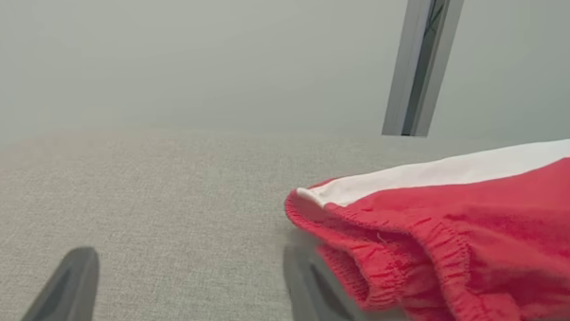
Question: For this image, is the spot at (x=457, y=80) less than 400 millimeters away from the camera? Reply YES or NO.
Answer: NO

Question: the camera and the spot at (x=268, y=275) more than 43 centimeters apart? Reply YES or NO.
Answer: NO

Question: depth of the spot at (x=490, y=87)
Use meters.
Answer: 0.731 meters

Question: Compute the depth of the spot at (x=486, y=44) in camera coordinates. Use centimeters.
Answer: 70.4 centimeters

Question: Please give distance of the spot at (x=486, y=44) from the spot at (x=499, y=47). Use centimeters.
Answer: 1.8 centimeters

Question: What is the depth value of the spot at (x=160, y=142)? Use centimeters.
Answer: 44.0 centimeters

